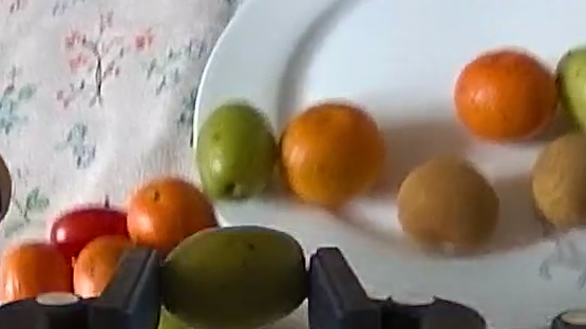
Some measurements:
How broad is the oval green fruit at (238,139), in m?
0.026 m

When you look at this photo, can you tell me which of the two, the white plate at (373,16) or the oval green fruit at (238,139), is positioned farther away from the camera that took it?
The white plate

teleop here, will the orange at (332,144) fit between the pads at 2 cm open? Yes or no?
No

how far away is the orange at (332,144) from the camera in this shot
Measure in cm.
24.3 cm

